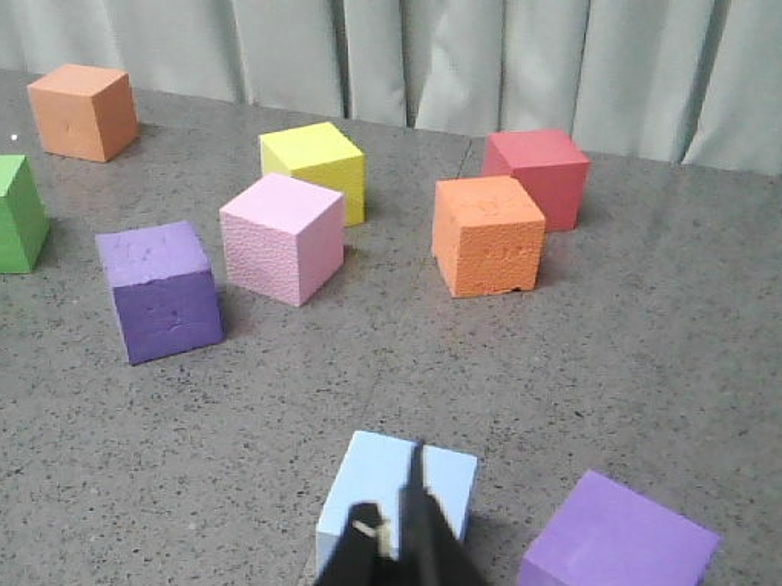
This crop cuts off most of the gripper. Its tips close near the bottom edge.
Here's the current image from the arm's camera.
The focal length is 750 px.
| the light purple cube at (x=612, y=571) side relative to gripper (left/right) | right |
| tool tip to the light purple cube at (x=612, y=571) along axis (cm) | 15.2 |
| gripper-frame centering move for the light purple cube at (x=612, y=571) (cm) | right: 8.7, down: 11.5 |
